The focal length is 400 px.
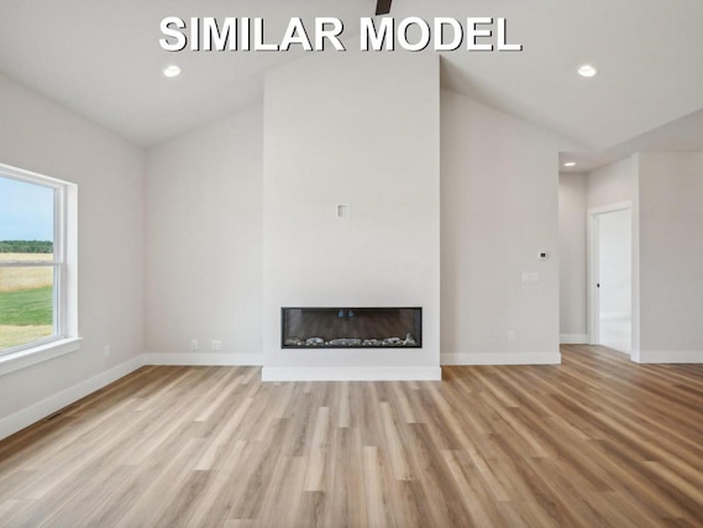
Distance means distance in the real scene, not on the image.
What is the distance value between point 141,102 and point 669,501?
5207 mm

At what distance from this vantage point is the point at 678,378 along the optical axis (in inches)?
181

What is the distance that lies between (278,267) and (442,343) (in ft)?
7.66

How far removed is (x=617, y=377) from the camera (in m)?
4.62

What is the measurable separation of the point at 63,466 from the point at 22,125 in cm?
257

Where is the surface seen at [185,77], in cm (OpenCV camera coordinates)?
(-165, -186, 397)

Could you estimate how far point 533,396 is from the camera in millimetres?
3971

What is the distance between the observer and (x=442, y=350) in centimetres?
521

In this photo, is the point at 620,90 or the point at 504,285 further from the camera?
the point at 504,285

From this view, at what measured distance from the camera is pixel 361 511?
2104 millimetres

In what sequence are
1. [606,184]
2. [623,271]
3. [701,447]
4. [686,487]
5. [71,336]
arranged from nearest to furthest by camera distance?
[686,487], [701,447], [71,336], [606,184], [623,271]

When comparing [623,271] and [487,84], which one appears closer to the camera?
[487,84]

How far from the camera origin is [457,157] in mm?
5277

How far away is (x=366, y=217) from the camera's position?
455 cm

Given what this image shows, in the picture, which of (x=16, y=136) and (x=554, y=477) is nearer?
(x=554, y=477)

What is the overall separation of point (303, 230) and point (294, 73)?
5.82ft

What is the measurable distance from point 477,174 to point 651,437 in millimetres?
3369

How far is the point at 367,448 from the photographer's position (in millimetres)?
2818

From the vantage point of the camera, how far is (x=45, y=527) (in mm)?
1933

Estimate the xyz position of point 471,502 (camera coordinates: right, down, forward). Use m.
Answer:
(0.65, 1.29, 2.19)

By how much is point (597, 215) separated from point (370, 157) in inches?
158

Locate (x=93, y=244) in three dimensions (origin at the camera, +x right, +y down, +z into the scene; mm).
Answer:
(-2658, -203, 4063)

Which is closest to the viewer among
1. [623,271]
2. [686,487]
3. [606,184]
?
[686,487]
